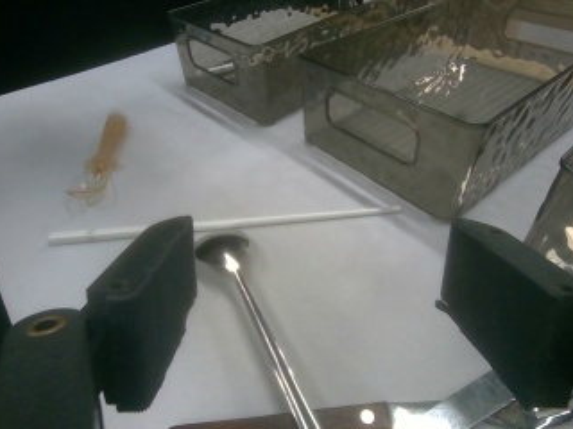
Give me the range from the camera to the metal spoon at (249, 294). (in cm)
Answer:
About 22 cm.
Can you tell me whether the surface at (509, 335) or the surface at (371, 392) is closer to the camera?
Answer:
The surface at (509, 335).
Which is nearer to the camera, would you say: the surface at (178, 283) or the surface at (246, 390)?
Answer:
The surface at (178, 283).
If I drew a straight line from the metal spoon at (249, 294) to the surface at (521, 336), how long would it be? (in cm)
Answer:
About 16 cm.
does the surface at (135, 33) sit closer to the lens than the surface at (384, 142) does
Yes or no?
Answer:
No.
